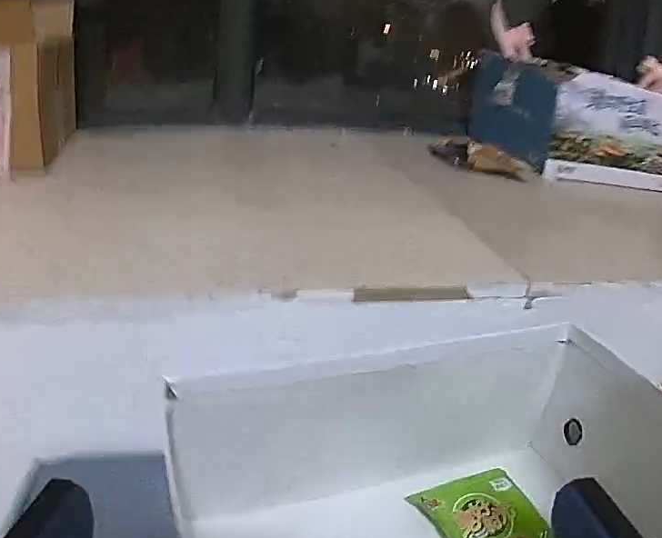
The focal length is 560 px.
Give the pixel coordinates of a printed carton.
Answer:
(619, 129)

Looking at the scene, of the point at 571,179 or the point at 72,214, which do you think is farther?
the point at 571,179

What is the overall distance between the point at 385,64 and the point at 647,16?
0.537 metres

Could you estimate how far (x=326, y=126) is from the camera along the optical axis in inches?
34.94

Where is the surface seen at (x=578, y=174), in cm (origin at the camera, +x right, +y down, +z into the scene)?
(35.0, -13.9, 73.4)

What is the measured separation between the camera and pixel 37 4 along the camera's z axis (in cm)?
67.1

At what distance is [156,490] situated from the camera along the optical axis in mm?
354

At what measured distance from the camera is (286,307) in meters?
0.363

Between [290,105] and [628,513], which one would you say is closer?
[628,513]

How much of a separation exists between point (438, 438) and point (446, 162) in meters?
0.458

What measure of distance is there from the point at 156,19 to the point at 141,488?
687 mm

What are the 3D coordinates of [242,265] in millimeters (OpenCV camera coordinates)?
(-63, -3, 395)

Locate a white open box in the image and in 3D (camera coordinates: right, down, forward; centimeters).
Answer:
(337, 420), at (0.4, 9.1, 32.8)

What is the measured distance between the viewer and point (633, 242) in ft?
1.756

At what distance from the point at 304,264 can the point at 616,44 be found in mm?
885

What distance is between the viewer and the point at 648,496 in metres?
0.297

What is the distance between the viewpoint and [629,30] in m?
0.898

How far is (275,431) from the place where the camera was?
31.6 cm

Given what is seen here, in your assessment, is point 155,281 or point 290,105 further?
point 290,105
